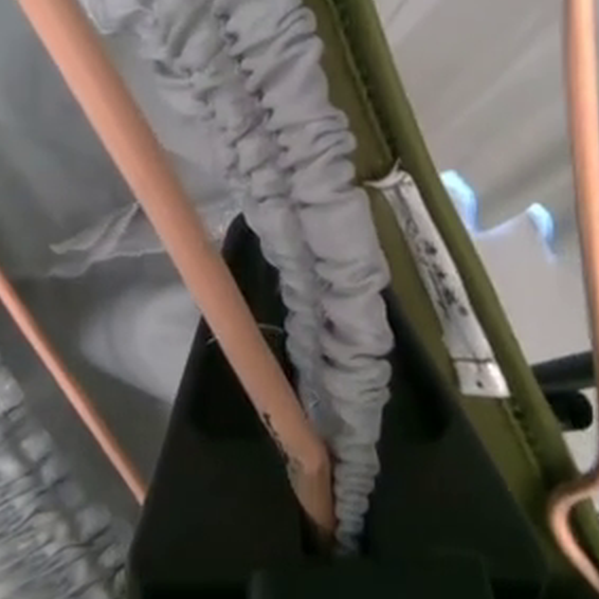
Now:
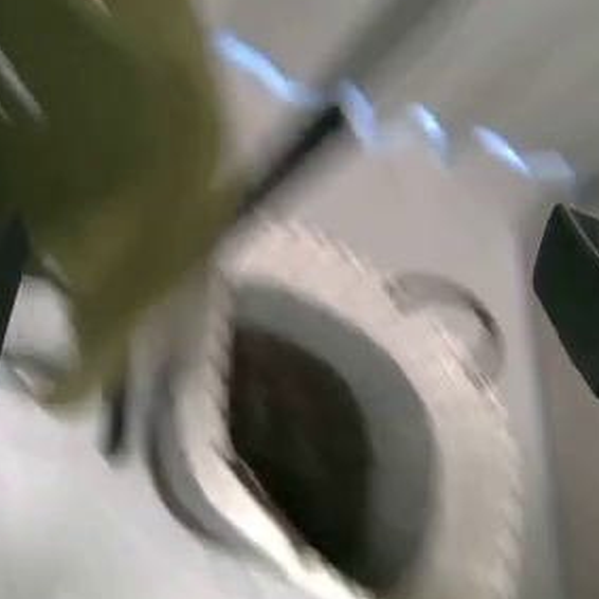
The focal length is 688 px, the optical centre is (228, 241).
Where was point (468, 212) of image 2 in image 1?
[586, 312]
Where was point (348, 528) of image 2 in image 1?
out of view
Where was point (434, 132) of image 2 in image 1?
[549, 224]
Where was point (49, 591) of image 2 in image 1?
out of view
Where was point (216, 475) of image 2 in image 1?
out of view
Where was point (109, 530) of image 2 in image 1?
out of view
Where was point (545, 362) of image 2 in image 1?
out of view
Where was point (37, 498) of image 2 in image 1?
out of view
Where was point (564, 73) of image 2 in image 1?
out of view
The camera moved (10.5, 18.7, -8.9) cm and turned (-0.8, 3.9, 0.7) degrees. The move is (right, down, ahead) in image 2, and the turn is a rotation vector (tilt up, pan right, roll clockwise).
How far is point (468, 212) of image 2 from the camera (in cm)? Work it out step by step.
Match in image 1: (586, 312)
Lens distortion: small
With the camera's turn undone = (586, 312) rotated by (0.8, -3.9, -0.7) degrees = (529, 296)
Parallax in y = 296 - 212 = 84 px
Pixels from centre = 296 - 241 = 55 px
Depth = (focal length * move down - pixels from centre * move ahead) / parallax = (688 * 18.7 - 55 * (-8.9)) / 84 = (12865.6 - (-489.5)) / 84 = 13355.1 / 84 = 159.0 cm
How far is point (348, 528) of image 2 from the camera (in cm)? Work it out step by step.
Match in image 1: out of view, so can't triangulate
Depth by eye ~ 107.5 cm
